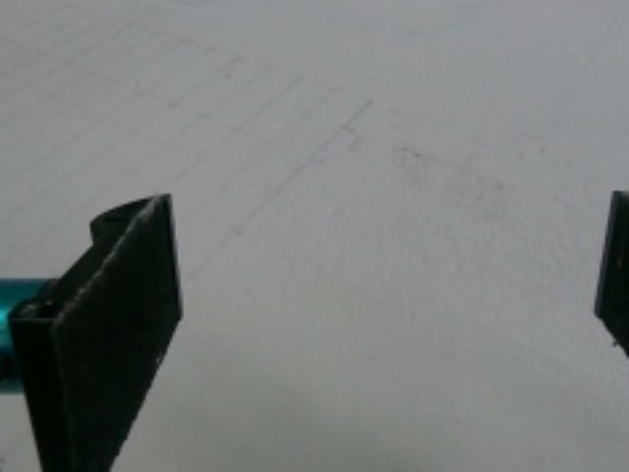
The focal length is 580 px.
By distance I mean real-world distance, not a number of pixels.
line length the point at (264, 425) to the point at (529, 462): 7 cm
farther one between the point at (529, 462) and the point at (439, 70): the point at (439, 70)
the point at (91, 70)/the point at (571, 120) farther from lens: the point at (91, 70)
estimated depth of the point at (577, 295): 18 cm
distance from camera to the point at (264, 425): 15 cm
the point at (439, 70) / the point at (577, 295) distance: 14 cm
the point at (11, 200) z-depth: 22 cm
